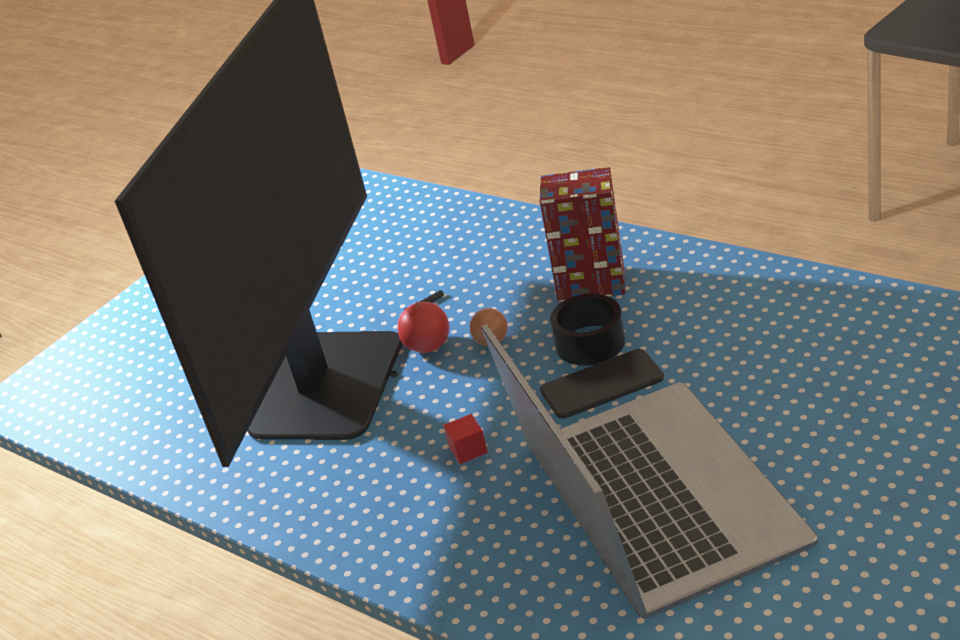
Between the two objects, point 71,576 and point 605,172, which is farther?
point 71,576

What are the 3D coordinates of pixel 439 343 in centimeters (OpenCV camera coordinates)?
(-5.5, 3.2, 175.0)

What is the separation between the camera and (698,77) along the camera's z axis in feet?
12.232

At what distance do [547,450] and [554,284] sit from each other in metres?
0.432

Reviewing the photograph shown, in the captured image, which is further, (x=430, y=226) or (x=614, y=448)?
(x=430, y=226)

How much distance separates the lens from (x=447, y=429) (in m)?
1.575

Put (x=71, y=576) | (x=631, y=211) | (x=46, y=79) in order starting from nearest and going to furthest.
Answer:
(x=71, y=576)
(x=631, y=211)
(x=46, y=79)

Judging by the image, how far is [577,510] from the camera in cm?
140.8

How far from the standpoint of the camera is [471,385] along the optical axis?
169.8cm

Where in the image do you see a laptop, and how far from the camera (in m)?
(660, 492), 1.458 m

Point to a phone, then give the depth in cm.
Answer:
(601, 383), 163.9 cm

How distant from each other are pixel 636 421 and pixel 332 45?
311.8cm

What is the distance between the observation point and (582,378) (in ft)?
5.427

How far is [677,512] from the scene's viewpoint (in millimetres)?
1428

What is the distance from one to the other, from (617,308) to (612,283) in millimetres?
100

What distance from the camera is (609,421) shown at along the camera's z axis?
1572 mm

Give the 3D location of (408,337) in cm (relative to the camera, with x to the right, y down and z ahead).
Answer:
(-9.6, 2.4, 174.0)

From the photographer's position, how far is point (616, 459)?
59.63 inches

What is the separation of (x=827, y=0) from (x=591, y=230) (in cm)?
257.7
